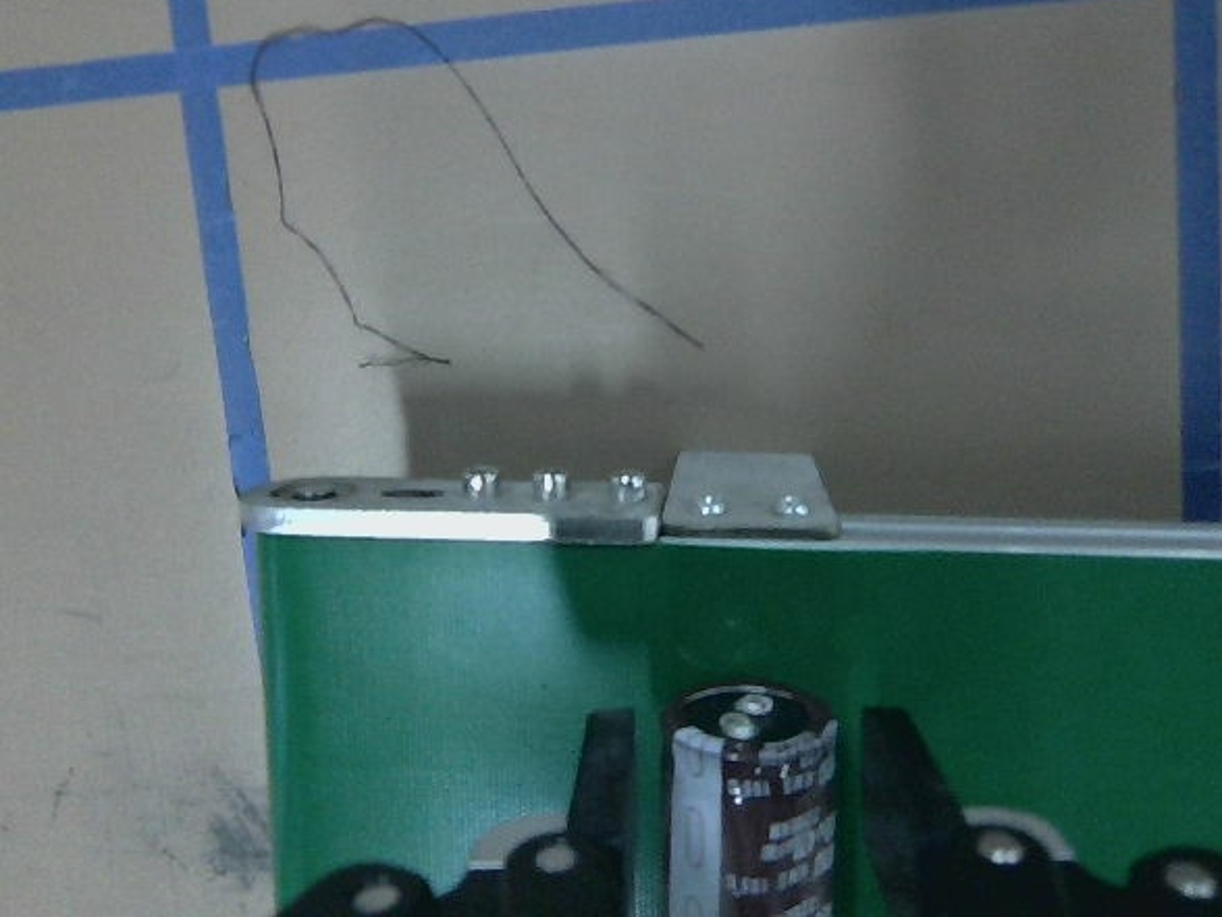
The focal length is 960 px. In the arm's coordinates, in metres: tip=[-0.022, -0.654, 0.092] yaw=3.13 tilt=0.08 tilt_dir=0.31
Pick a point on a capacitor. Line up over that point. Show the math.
Capacitor: pixel (753, 826)
Where the gripper would land: (745, 766)
Error right in the picture ~ 0.001 m
Error up in the picture ~ -0.003 m
Picture right, in the arm's axes = (cos(yaw), sin(yaw)) = (cos(3.13), sin(3.13)) = (-1.000, 0.012)
Picture up, in the arm's axes = (-sin(yaw), cos(yaw)) = (-0.012, -1.000)
Move = error right * picture right + error up * picture up = 0.001 * (-1.000, 0.012) + (-0.003) * (-0.012, -1.000) = (-0.001, 0.003) m
Target = tip + move = (-0.022, -0.654) + (-0.001, 0.003) = (-0.023, -0.651) m
Length of the move = sqrt((-0.001)**2 + 0.003**2) = 0.003 m
Lined up to begin with (within 0.02 m)? 0.003 < 0.02, so yes
